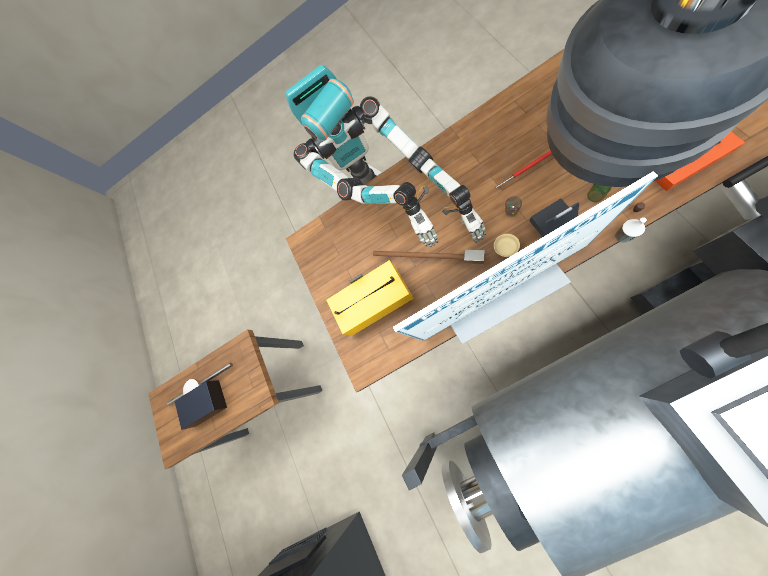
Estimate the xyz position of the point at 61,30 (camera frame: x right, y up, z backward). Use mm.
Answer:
(-2988, 2385, -2781)

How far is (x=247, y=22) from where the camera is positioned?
11.018ft

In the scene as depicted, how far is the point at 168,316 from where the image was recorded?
2996 mm

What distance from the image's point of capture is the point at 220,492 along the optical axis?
7.973ft

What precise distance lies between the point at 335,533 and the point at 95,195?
4.274 meters

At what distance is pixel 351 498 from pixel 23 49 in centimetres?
486.5

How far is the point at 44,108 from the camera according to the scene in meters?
3.170

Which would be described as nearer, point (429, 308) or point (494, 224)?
point (429, 308)

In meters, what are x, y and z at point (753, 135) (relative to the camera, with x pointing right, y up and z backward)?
(1.550, 0.640, -1.259)

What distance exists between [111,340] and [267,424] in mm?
1673

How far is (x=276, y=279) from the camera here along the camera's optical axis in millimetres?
2725

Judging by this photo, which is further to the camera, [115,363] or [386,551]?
[115,363]

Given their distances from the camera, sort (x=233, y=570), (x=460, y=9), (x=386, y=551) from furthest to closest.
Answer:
1. (x=460, y=9)
2. (x=233, y=570)
3. (x=386, y=551)

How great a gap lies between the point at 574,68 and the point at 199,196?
3.526 metres

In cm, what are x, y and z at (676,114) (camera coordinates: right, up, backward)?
(65.8, 39.0, -67.5)

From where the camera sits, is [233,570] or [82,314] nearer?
[233,570]

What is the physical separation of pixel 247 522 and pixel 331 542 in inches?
37.45

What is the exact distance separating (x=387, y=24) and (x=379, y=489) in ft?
13.636

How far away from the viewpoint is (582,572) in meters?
1.057

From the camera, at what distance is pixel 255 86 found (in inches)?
132.71

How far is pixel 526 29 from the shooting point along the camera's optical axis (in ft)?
8.385

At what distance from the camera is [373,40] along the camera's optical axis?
3.020 metres

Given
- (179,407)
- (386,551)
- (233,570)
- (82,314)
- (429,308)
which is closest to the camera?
(429,308)
